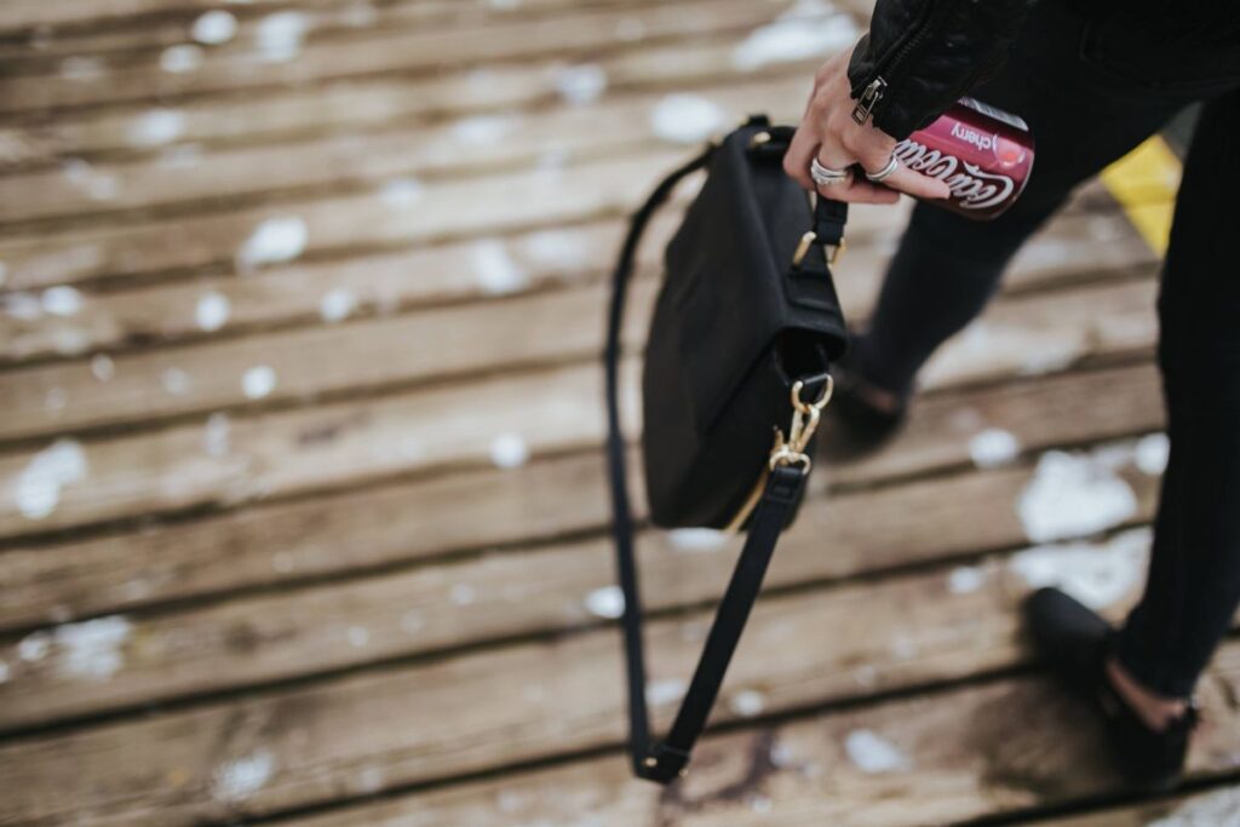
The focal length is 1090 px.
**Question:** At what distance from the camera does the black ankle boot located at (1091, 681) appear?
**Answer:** ~0.916 metres

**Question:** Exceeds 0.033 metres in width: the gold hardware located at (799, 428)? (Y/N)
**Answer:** N

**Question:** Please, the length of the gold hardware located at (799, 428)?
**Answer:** ~0.068 metres

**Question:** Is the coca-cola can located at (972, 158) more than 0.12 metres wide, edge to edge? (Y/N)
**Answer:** N

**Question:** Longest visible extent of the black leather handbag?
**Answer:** ~0.463 metres

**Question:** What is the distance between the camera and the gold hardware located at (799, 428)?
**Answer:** ~0.669 metres

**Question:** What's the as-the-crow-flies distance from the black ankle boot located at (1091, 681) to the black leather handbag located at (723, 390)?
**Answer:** ~0.446 metres

